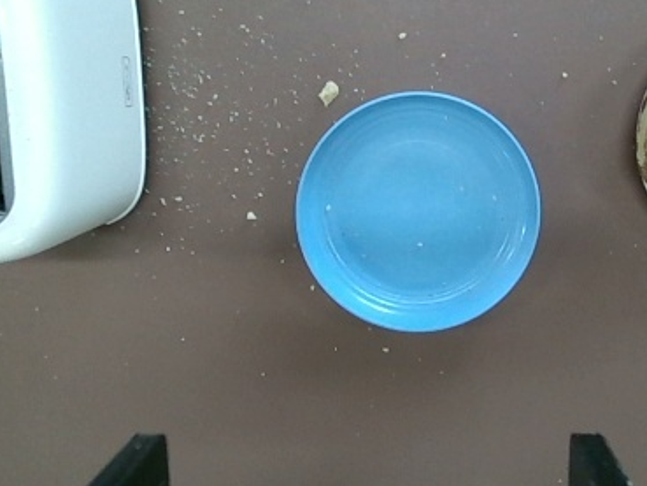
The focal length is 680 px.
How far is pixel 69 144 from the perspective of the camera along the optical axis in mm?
439

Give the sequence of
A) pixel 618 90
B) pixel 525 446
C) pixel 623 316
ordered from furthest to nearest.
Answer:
pixel 525 446
pixel 623 316
pixel 618 90

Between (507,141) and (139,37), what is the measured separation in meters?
0.307

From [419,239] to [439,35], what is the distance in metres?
0.168

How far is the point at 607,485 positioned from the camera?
122 mm

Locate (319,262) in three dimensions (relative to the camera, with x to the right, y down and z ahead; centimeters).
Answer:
(-0.1, 1.5, 56.7)

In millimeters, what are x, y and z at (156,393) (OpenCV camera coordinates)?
(-143, 131, 630)

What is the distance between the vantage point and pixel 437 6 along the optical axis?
52.6 cm

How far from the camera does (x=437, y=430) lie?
61.2cm

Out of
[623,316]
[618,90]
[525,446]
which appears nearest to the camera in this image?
[618,90]

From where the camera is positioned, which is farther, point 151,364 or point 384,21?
point 151,364

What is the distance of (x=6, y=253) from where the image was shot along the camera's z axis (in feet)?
1.442

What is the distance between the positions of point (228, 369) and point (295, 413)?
7.0 centimetres

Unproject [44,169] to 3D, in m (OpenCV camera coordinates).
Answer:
(-0.164, -0.045, 0.426)

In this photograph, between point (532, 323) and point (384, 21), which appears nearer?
point (384, 21)

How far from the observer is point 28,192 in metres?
0.425

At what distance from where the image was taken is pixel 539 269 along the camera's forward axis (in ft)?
1.861

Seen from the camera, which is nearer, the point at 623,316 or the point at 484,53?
the point at 484,53

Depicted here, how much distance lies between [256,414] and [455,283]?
0.212 meters

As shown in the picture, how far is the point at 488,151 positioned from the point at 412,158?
0.062m

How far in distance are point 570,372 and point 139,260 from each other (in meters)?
0.386

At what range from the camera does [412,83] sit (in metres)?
0.543

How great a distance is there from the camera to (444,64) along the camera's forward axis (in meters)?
0.536
